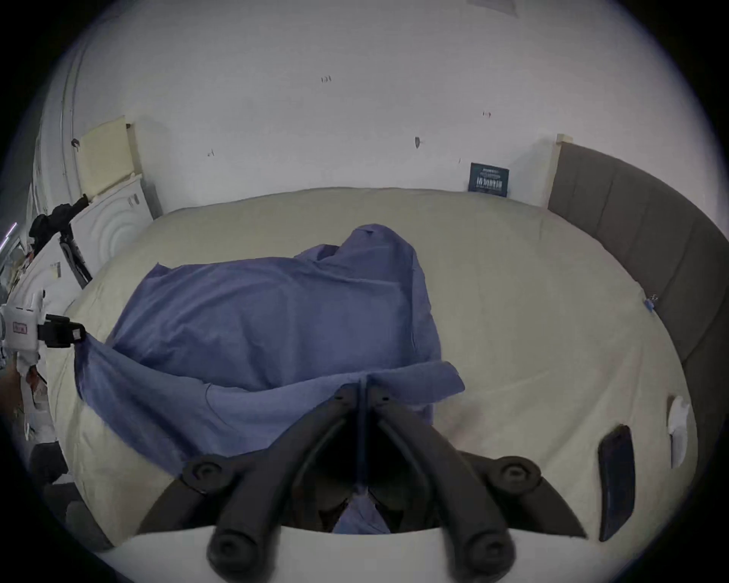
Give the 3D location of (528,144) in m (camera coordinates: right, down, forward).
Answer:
(0.678, -0.613, 0.579)

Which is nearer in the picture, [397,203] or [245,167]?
[397,203]

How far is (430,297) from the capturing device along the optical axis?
0.946 ft

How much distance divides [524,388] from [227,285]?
1.403 ft

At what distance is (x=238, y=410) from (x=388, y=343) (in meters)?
0.166

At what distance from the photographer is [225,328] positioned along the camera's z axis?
239mm

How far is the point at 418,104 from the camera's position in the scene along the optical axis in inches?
23.17

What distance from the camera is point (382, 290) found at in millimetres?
281

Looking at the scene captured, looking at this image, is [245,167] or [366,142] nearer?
[366,142]

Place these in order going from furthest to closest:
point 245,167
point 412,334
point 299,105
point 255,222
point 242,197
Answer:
point 242,197
point 245,167
point 299,105
point 255,222
point 412,334

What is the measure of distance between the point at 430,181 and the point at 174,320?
919mm

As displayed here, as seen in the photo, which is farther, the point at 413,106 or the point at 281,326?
the point at 413,106

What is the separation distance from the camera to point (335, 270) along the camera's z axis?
0.310 meters

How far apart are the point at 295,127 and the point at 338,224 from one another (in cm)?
59.6

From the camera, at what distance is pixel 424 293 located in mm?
268

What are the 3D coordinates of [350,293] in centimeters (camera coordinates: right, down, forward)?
(-1.8, 0.2, 28.2)

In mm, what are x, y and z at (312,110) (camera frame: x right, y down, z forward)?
(-206, -718, 638)

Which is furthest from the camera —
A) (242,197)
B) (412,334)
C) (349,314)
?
(242,197)

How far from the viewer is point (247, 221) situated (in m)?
0.573

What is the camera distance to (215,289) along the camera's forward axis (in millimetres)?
296

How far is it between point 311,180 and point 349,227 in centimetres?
52.4

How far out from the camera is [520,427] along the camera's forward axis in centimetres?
14.5

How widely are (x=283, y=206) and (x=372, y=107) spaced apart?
1.672 ft
